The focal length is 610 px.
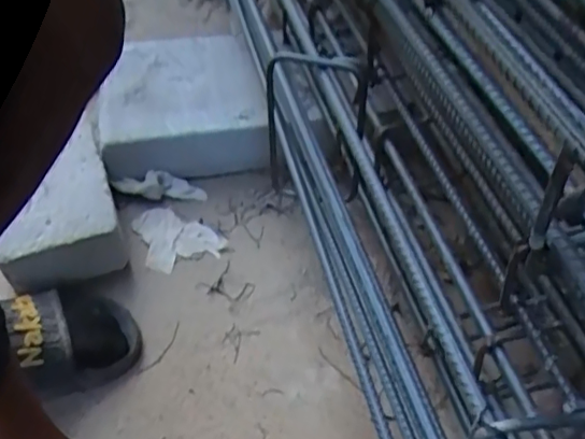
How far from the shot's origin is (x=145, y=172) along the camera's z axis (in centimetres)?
71.8

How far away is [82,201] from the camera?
2.061 feet

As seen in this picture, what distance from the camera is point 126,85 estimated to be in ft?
2.44

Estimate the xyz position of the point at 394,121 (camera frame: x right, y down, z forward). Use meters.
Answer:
(0.089, -0.086, 0.534)

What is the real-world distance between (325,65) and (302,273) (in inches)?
11.19

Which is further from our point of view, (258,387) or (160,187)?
(160,187)

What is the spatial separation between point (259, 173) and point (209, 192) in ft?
0.22

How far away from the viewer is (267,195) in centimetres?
72.9

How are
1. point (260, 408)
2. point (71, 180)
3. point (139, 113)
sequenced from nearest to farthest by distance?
point (260, 408) < point (71, 180) < point (139, 113)

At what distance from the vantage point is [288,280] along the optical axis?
2.144 feet

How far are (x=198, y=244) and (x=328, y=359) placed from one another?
7.78 inches

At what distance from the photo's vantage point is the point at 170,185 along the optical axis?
2.395 ft

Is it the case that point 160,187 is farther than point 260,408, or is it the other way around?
point 160,187

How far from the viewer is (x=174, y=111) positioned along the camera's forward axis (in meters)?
0.72

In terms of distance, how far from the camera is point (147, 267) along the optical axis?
66.5 cm

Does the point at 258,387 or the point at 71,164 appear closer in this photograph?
the point at 258,387

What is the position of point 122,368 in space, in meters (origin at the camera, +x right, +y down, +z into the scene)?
(-0.162, 0.142, 0.580)

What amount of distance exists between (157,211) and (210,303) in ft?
0.46

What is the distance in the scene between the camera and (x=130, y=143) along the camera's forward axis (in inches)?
26.85

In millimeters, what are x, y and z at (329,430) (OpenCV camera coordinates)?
(34, 192, 553)

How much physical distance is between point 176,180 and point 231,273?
0.15 metres

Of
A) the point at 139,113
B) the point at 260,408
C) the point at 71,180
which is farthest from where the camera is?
the point at 139,113

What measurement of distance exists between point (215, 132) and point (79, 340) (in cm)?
27.7
